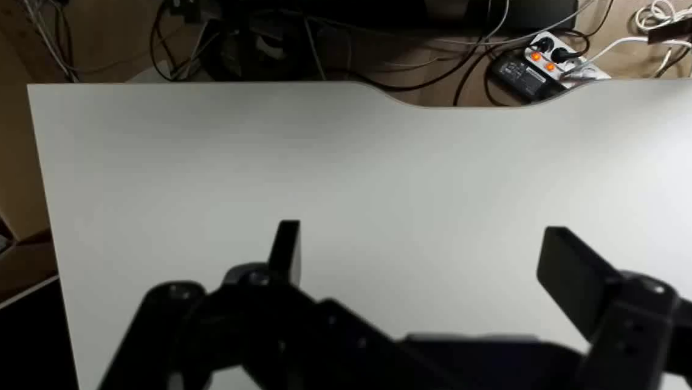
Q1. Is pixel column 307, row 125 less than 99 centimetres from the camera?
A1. yes

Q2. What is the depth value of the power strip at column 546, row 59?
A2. 100.0 centimetres

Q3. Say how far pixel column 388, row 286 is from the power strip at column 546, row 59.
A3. 71.4 centimetres

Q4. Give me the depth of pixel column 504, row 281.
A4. 54.4 centimetres

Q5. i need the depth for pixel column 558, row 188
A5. 50.5 centimetres

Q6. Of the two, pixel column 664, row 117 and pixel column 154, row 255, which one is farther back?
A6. pixel column 154, row 255

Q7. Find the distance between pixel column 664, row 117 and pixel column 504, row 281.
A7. 24.3 centimetres

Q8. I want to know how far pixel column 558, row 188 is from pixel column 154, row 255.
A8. 53.9 centimetres

